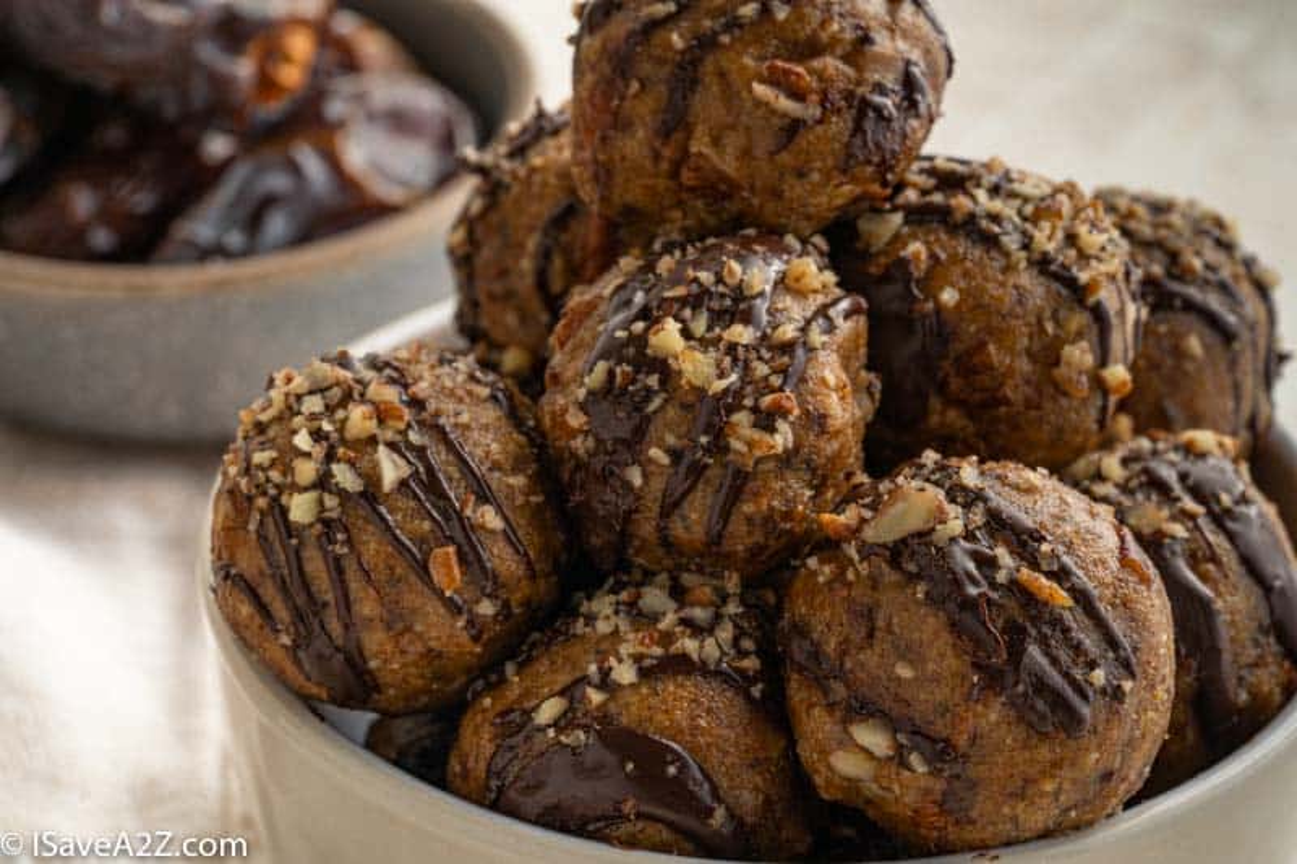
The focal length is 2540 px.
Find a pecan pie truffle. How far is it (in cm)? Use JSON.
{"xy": [978, 657], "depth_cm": 22.2}
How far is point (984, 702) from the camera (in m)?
0.221
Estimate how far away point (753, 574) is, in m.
0.242
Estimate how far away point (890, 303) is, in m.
0.249
